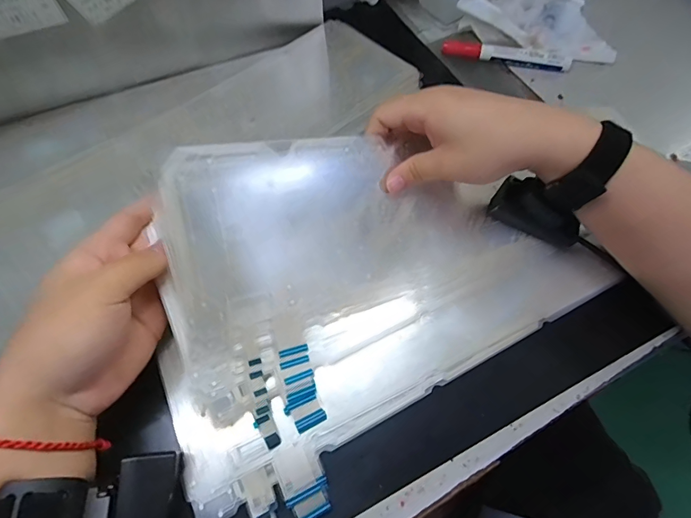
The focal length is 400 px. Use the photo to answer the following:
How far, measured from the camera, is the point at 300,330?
0.290m

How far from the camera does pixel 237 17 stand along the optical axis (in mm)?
414

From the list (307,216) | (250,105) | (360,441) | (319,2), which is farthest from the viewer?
(319,2)

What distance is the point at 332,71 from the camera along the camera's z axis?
420 millimetres

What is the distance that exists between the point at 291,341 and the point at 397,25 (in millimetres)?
408

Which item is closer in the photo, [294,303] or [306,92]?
[294,303]

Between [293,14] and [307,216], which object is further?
[293,14]

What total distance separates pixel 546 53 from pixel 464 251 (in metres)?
0.274

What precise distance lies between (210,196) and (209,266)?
0.155ft

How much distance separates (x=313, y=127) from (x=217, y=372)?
23.9 cm

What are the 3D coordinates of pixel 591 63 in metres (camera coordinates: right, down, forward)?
(0.285, -0.226, 0.453)

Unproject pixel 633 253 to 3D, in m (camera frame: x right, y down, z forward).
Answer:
(0.204, -0.004, 0.276)

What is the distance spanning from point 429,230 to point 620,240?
136 mm

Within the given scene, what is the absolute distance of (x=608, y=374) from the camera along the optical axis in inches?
11.62

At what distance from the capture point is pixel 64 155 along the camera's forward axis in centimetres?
36.7

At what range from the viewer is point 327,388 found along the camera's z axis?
0.282 m

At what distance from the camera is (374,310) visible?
0.307 meters

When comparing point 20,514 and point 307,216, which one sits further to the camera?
point 307,216

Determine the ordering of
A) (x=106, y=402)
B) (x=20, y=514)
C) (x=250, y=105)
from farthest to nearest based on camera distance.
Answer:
1. (x=250, y=105)
2. (x=106, y=402)
3. (x=20, y=514)

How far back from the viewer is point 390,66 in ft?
1.383

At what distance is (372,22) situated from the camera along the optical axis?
19.02 inches

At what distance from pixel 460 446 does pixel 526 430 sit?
0.049m

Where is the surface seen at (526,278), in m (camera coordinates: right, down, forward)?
(0.149, 0.016, 0.324)
